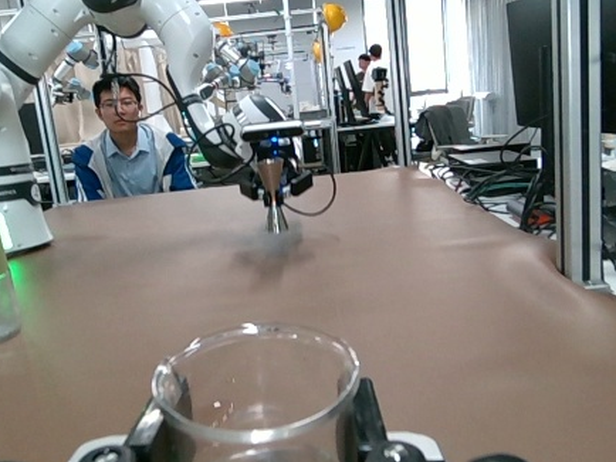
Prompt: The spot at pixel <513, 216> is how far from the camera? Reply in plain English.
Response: Roughly 109.0 cm from the viewpoint.

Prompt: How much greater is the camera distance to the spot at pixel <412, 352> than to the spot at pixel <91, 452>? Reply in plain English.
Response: My estimate is 44.5 cm.

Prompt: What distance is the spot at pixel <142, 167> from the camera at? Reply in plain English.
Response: That's 220.6 cm.

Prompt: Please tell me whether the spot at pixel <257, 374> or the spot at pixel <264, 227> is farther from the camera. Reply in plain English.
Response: The spot at pixel <264, 227>, I'd say.

